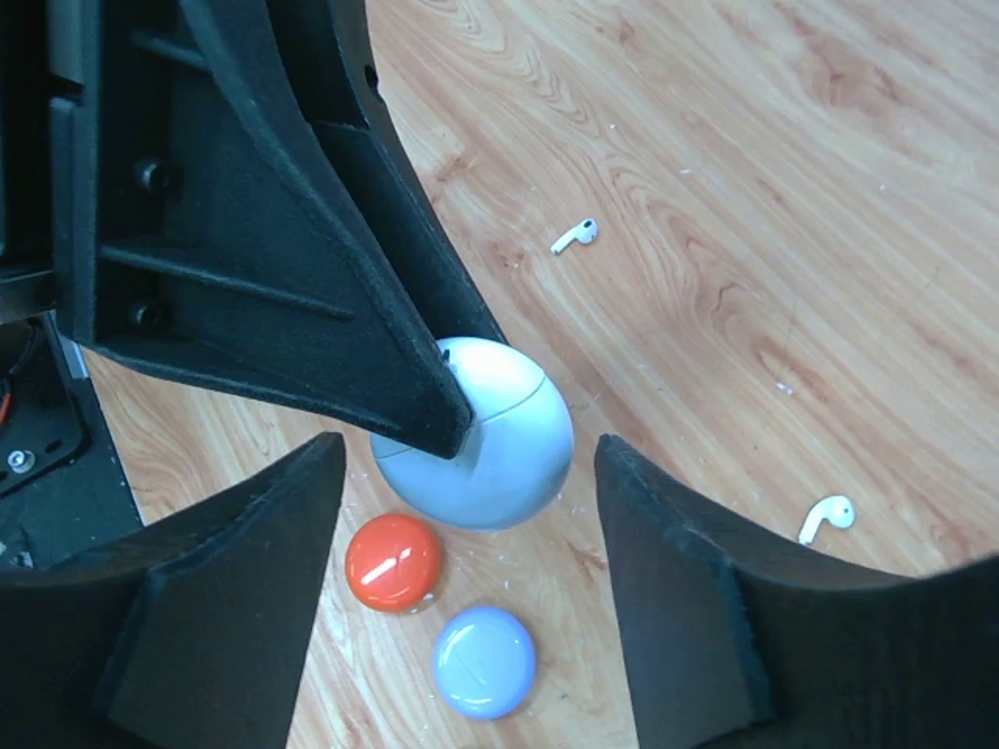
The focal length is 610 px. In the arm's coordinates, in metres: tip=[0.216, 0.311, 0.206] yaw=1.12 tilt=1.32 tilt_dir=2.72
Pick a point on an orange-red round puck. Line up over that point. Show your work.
Orange-red round puck: pixel (394, 554)
Going straight down, the gripper lands at: (468, 450)
Gap right in the image ≈ -0.059 m
Gap up in the image ≈ 0.003 m
Image right, in the arm's axes = (cos(yaw), sin(yaw)) = (cos(1.12), sin(1.12)) = (0.436, 0.900)
Image up, in the arm's axes = (-sin(yaw), cos(yaw)) = (-0.900, 0.436)
Move = gap right × image right + gap up × image up = -0.059 × (0.436, 0.900) + 0.003 × (-0.900, 0.436) = (-0.028, -0.052) m
Target = tip + move = (0.216, 0.311) + (-0.028, -0.052) = (0.188, 0.259) m
Length of the move = √((-0.028)² + (-0.052)²) = 0.059 m
Already lined up (within 0.02 m)? 0.059 ≥ 0.02, so no
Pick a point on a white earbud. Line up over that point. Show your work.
White earbud: pixel (834, 507)
Going straight down, the gripper lands at: (468, 450)
Gap right in the image ≈ 0.167 m
Gap up in the image ≈ 0.025 m (measured in the arm's xy plane; from this camera angle, the point appears below the landing spot)
Image right, in the arm's axes = (cos(yaw), sin(yaw)) = (cos(1.12), sin(1.12)) = (0.436, 0.900)
Image up, in the arm's axes = (-sin(yaw), cos(yaw)) = (-0.900, 0.436)
Move = gap right × image right + gap up × image up = 0.167 × (0.436, 0.900) + 0.025 × (-0.900, 0.436) = (0.050, 0.161) m
Target = tip + move = (0.216, 0.311) + (0.050, 0.161) = (0.266, 0.472) m
Length of the move = √(0.050² + 0.161²) = 0.169 m
Already lined up (within 0.02 m)? 0.169 ≥ 0.02, so no
